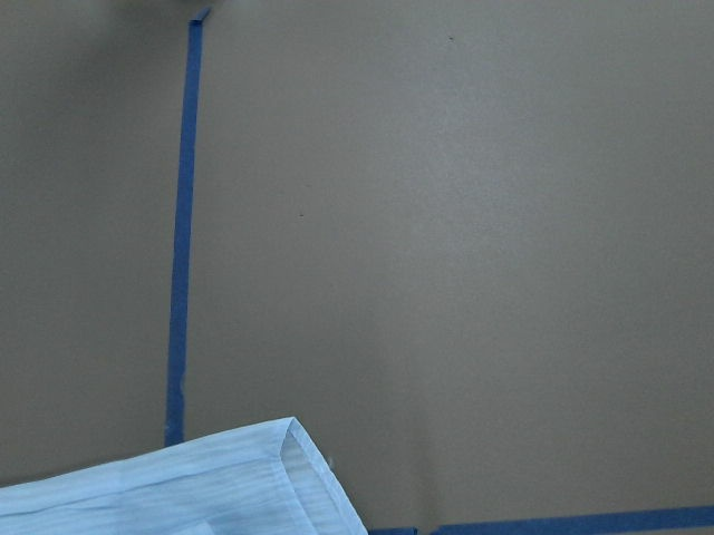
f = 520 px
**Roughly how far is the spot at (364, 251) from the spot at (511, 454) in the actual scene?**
14.1 cm.

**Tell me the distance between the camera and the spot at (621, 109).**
35.5 cm.

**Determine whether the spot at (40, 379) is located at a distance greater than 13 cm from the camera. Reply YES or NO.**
YES.

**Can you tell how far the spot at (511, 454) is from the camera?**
27.5 cm.

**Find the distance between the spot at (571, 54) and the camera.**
37.0 cm.

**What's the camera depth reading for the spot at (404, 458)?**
27.6 cm.

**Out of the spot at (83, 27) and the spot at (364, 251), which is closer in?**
The spot at (364, 251).

